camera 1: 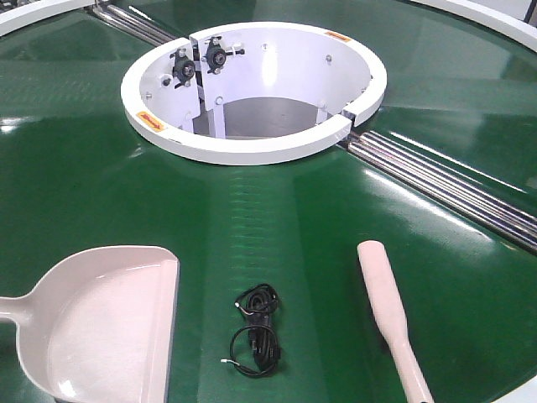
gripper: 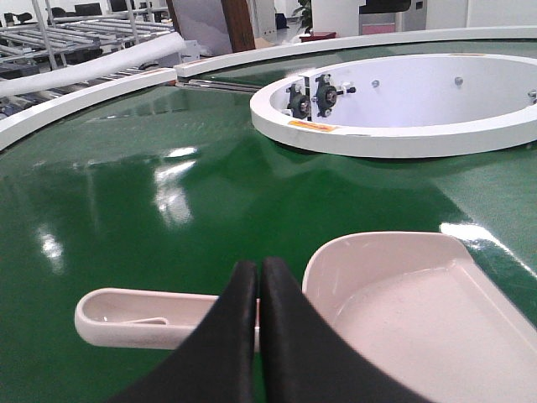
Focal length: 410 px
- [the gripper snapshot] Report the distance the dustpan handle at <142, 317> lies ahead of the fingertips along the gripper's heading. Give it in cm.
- 8.7 cm.
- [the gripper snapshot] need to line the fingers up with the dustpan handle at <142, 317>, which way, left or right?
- Left.
